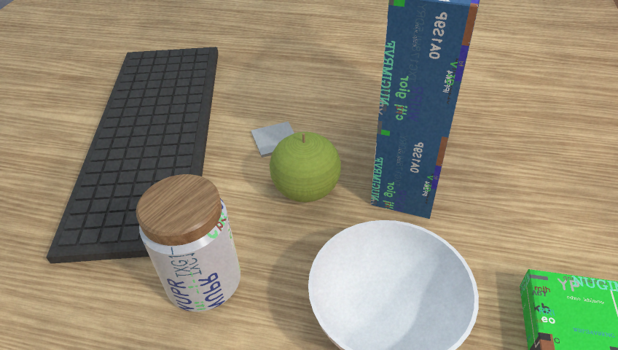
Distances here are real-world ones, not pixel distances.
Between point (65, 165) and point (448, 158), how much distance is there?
430 millimetres

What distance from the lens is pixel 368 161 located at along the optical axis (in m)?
0.527

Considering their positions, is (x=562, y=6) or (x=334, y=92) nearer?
(x=334, y=92)

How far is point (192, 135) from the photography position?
0.542 m

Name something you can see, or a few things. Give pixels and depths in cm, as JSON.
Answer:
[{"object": "keyboard", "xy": [138, 151], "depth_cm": 52.6}, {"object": "tile", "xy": [270, 137], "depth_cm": 55.5}, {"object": "bowl", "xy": [393, 289], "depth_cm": 40.7}, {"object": "jar", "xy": [189, 241], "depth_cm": 33.7}]

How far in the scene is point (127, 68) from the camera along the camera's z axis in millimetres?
647

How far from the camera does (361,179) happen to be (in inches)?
20.01

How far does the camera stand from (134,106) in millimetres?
586

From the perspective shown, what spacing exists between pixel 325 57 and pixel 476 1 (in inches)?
14.97

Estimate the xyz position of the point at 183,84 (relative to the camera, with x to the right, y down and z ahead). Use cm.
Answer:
(-16.2, -11.6, 61.5)

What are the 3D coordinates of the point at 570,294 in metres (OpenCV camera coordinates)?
(0.205, 0.093, 0.373)

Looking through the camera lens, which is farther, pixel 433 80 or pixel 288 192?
pixel 288 192

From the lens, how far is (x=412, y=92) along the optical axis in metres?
0.375

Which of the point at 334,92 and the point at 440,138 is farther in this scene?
the point at 334,92

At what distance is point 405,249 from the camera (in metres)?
0.410

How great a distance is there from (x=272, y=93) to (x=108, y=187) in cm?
24.1

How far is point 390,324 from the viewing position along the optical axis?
1.262ft

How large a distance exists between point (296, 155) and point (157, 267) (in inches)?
6.25
